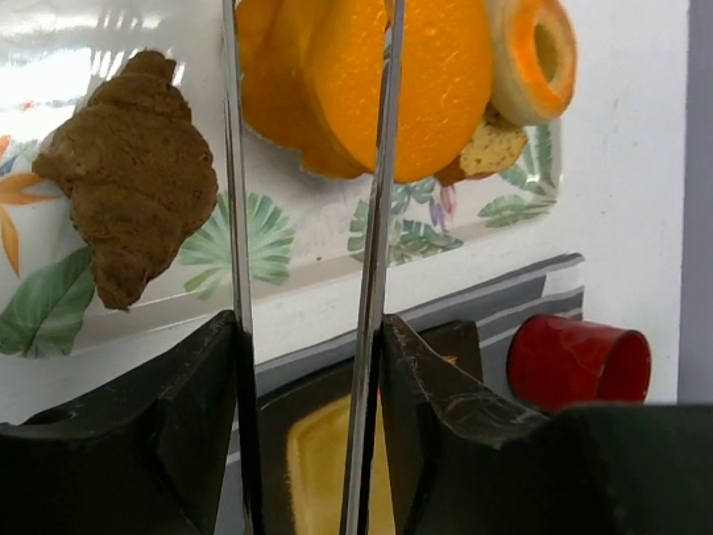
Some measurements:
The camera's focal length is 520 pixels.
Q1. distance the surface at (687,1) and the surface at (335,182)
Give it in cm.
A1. 53.4 centimetres

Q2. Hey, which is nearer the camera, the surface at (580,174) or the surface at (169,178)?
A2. The surface at (169,178)

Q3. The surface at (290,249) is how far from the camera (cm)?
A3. 31.4 centimetres

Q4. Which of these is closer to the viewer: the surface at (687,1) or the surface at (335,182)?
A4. The surface at (335,182)

